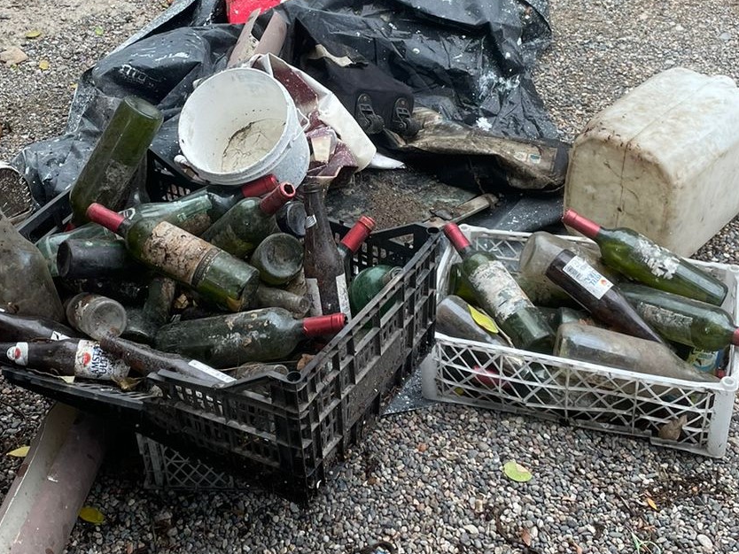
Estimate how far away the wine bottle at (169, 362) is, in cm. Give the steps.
Endpoints: (98, 341), (233, 382)
Real span ~ 35.6 cm
Apparent span = sqrt((233 - 98)**2 + (382 - 341)**2) = 141 px
Focal length ~ 970 px
Depth = focal length * real span / apparent span = 970 * 35.6 / 141 = 244.9 cm
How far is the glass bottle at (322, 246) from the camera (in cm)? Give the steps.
Endpoints: (311, 175), (330, 314)
Real span ~ 40.8 cm
Apparent span = sqrt((330 - 311)**2 + (314 - 175)**2) = 140 px
Depth = focal length * real span / apparent span = 970 * 40.8 / 140 = 282.7 cm
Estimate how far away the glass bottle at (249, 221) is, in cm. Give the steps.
Endpoints: (221, 249), (292, 185)
Real span ~ 27.8 cm
Apparent span = sqrt((292 - 221)**2 + (249 - 185)**2) = 96 px
Depth = focal length * real span / apparent span = 970 * 27.8 / 96 = 280.9 cm
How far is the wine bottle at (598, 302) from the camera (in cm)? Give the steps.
Endpoints: (558, 253), (662, 344)
Real span ~ 40.0 cm
Apparent span = sqrt((662 - 558)**2 + (344 - 253)**2) = 138 px
Depth = focal length * real span / apparent span = 970 * 40.0 / 138 = 281.2 cm
